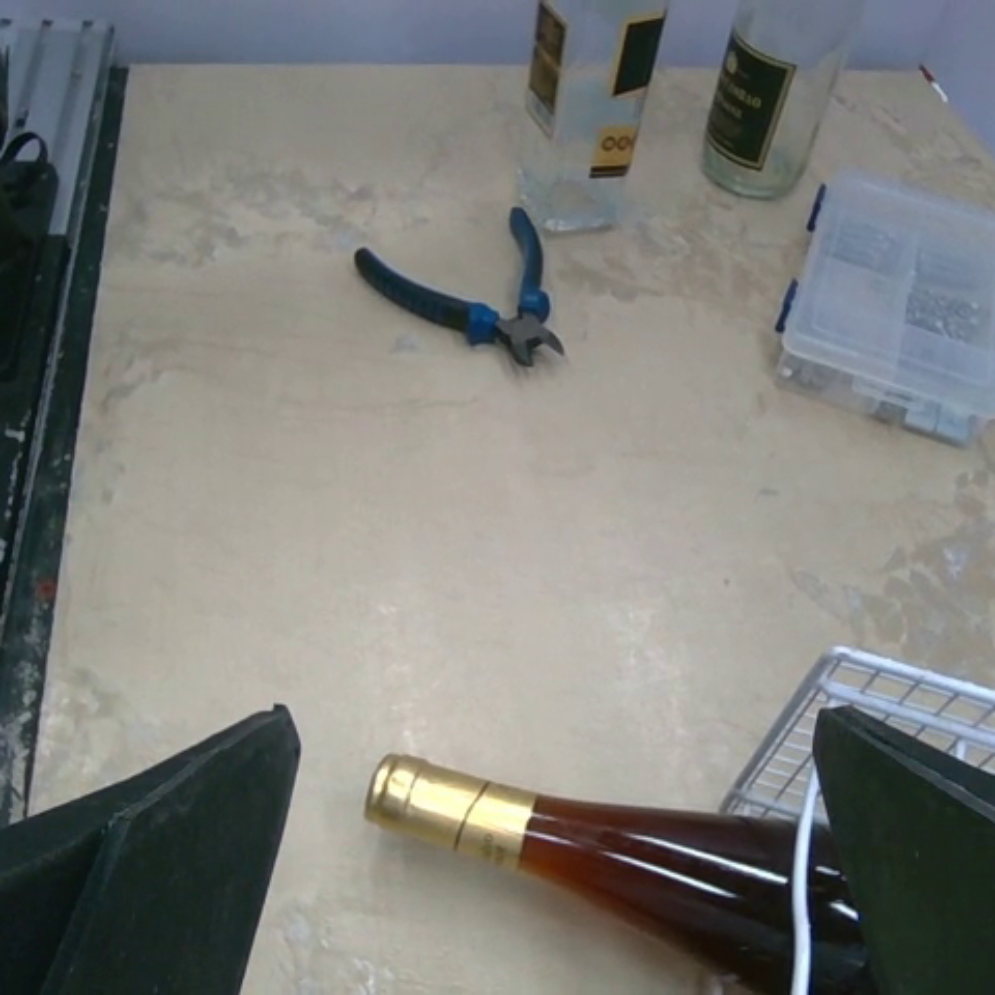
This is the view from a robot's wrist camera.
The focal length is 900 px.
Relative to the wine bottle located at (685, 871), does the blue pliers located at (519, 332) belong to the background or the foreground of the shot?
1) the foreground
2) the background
2) the background
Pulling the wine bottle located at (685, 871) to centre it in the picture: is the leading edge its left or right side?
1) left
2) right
1) left
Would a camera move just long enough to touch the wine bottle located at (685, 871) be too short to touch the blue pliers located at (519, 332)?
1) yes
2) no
1) yes
